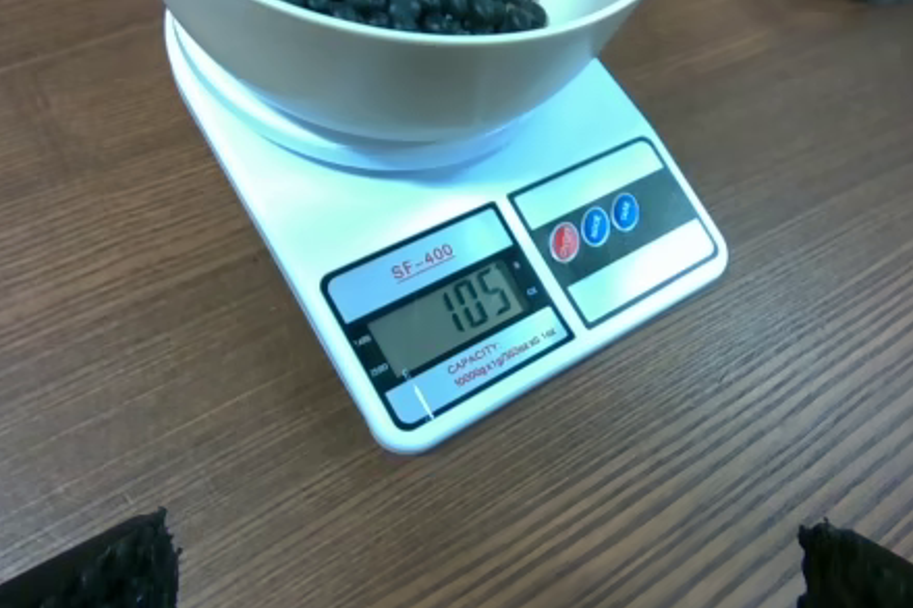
What distance along the pointing axis separates the jaws from the display? Measure in cm.
=> about 12.7 centimeters
How far does the display sit to either side of the jaws? Measure in cm.
=> left 1.7 centimeters
